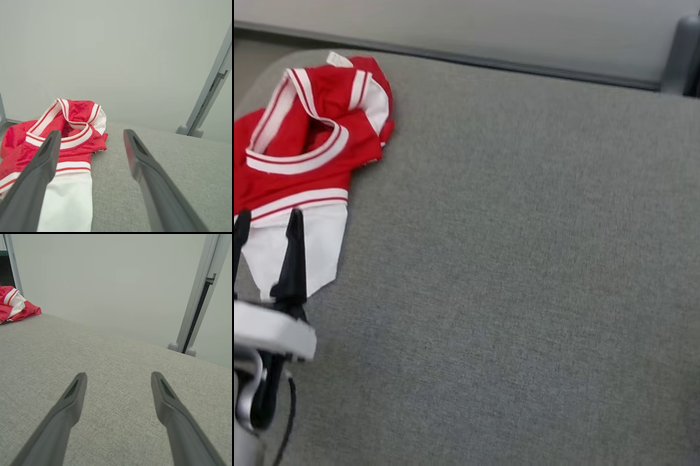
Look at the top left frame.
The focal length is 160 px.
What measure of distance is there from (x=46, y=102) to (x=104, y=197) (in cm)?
69.8

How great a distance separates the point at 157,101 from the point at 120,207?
0.587 meters

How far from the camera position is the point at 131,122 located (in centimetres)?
78.6

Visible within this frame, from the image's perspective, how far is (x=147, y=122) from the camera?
2.576ft

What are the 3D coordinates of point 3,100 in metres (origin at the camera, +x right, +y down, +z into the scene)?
(-0.627, -0.090, 0.815)

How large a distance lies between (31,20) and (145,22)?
0.460m

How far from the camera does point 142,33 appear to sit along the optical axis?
0.620m

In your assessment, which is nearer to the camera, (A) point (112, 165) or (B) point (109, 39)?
(A) point (112, 165)

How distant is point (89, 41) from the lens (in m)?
0.644

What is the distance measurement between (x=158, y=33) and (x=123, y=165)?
0.537 m

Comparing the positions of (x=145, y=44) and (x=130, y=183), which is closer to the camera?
(x=130, y=183)

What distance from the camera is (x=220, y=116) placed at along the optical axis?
29.33 inches

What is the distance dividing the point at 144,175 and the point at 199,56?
0.692 m

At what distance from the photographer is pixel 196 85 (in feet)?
2.271

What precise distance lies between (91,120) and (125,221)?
18.7 centimetres

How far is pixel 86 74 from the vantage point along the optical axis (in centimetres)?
70.7

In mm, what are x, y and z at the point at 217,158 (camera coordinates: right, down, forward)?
(214, 92, 355)

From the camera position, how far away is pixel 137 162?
80 mm

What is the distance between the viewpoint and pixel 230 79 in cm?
67.4

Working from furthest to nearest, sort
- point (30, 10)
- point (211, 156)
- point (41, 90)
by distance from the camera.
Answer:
point (41, 90) → point (30, 10) → point (211, 156)

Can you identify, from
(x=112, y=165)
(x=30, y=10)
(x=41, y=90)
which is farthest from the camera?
(x=41, y=90)

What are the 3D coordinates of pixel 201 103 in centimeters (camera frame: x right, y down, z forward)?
(36.8, -5.4, 72.8)
